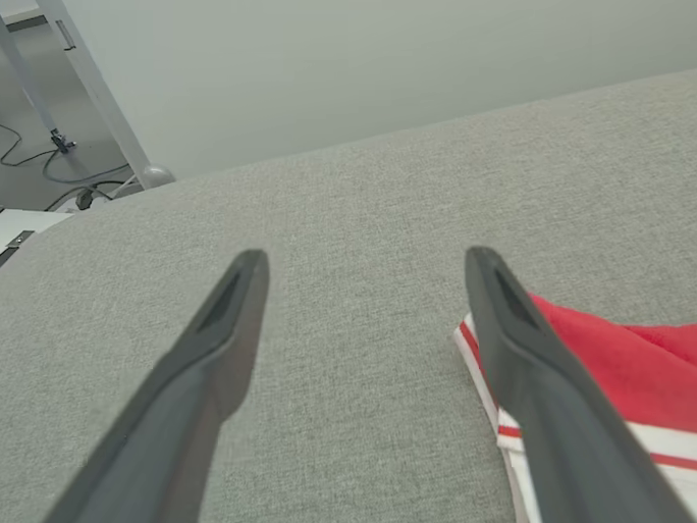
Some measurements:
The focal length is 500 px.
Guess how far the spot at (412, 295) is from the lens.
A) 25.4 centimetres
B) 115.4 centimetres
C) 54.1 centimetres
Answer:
A
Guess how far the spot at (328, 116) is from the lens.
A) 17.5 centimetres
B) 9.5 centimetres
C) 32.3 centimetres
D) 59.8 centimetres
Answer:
D
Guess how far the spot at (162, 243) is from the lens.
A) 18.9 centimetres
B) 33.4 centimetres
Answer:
B
